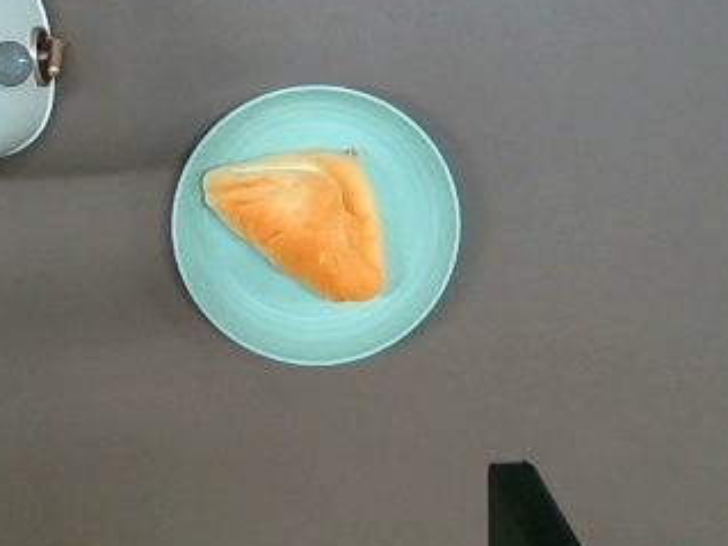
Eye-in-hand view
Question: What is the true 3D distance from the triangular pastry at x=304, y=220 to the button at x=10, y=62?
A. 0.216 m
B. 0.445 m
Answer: A

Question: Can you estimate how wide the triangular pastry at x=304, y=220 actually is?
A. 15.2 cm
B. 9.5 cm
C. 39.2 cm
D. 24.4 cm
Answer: B

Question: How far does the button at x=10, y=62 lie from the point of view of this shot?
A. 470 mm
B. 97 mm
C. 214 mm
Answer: A

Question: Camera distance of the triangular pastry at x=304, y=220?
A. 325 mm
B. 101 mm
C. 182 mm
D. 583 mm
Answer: D

